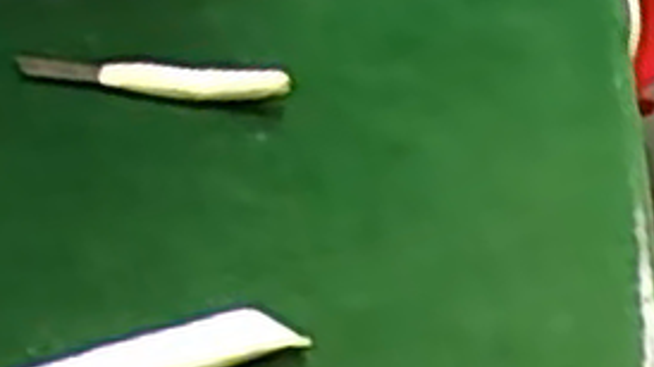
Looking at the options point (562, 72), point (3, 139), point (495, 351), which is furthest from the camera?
point (562, 72)

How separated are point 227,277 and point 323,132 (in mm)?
84

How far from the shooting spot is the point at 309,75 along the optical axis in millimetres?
556

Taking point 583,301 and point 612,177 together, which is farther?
point 612,177

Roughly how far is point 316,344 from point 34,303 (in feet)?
0.249

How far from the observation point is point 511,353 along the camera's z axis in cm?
45.2

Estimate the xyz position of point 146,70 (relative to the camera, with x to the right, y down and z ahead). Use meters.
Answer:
(-0.057, -0.036, 0.542)

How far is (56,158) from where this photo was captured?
20.19 inches

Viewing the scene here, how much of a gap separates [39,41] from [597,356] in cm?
21.7

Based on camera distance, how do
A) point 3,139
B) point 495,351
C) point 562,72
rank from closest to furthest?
1. point 495,351
2. point 3,139
3. point 562,72

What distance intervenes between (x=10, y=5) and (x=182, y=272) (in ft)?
0.493

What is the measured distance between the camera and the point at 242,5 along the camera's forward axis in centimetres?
59.6

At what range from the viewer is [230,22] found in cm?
58.1

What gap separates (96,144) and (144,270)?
6.5cm

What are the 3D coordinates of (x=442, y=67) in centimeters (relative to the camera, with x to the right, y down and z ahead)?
(3.9, -3.9, 57.9)

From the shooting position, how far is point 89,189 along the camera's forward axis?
1.635ft

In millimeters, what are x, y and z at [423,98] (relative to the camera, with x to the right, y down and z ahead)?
(32, -28, 560)

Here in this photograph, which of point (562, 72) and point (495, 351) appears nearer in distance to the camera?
point (495, 351)

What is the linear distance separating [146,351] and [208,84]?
13.6 centimetres

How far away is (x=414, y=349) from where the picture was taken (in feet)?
1.473

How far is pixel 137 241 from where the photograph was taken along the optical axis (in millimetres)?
476

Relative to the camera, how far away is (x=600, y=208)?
512 millimetres
